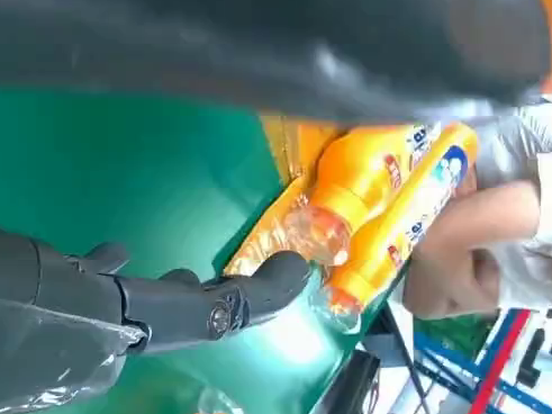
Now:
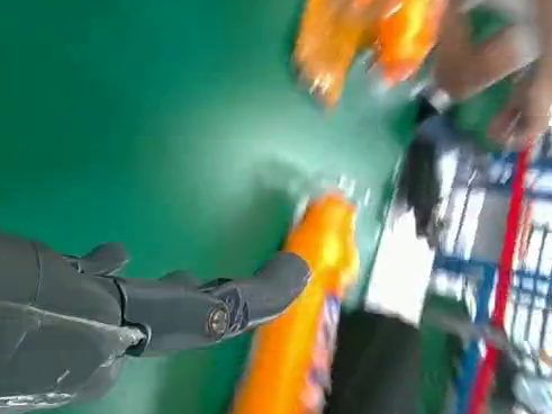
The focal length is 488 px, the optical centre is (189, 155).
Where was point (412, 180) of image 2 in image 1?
[348, 394]
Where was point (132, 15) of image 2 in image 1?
[34, 221]
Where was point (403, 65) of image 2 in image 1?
[358, 302]
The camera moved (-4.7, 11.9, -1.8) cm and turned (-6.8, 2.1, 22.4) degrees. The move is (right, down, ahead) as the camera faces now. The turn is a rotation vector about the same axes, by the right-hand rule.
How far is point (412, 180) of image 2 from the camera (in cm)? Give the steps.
Match in image 1: (348, 394)
Lens distortion: small
Without the rotation = (348, 394) rotated by (6.8, -2.1, -22.4) degrees = (387, 255)
Shift in y = 255 - 180 = 75 px
Pixels from centre = 255 - 155 = 100 px
Depth = (focal length * move down - pixels from centre * move ahead) / shift = (488 * 11.9 - 100 * (-1.8)) / 75 = (5807.2 - (-180)) / 75 = 5987.2 / 75 = 79.8 cm
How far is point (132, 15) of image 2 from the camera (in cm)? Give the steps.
Match in image 1: (34, 221)
Lens distortion: small
Without the rotation = (34, 221) rotated by (6.8, -2.1, -22.4) degrees = (43, 222)
Shift in y = 222 - 15 = 207 px
Pixels from centre = 222 - 155 = 67 px
Depth = (focal length * move down - pixels from centre * move ahead) / shift = (488 * 11.9 - 67 * (-1.8)) / 207 = (5807.2 - (-120.6)) / 207 = 5927.8 / 207 = 28.6 cm
